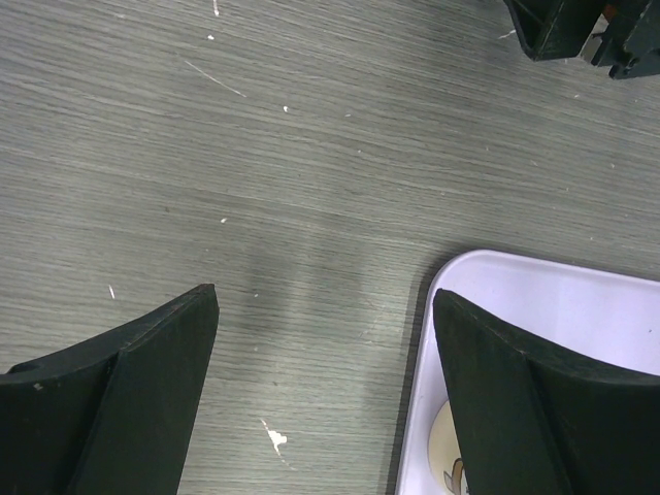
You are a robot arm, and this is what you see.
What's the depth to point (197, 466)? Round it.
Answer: about 22 cm
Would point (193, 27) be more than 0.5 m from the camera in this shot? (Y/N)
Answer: N
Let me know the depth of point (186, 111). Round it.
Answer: about 22 cm
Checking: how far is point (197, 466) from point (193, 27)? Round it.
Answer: about 24 cm
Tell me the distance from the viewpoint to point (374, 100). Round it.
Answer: about 24 cm
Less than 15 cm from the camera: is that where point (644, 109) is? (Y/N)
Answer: N
